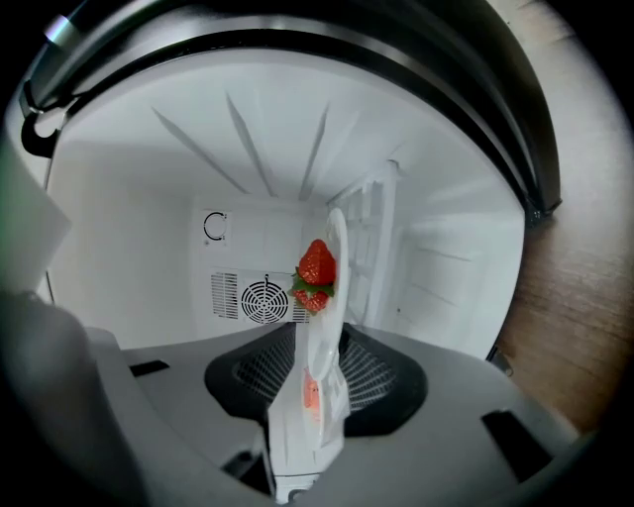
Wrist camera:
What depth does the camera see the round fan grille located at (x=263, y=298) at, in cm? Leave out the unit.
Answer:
25.1
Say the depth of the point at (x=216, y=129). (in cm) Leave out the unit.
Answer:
5.6
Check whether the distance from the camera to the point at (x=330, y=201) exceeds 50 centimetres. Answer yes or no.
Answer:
No
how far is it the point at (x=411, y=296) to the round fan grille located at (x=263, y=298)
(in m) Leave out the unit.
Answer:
0.269
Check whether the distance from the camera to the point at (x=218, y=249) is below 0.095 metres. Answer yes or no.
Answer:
No
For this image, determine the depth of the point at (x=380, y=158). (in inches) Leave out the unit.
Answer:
3.2
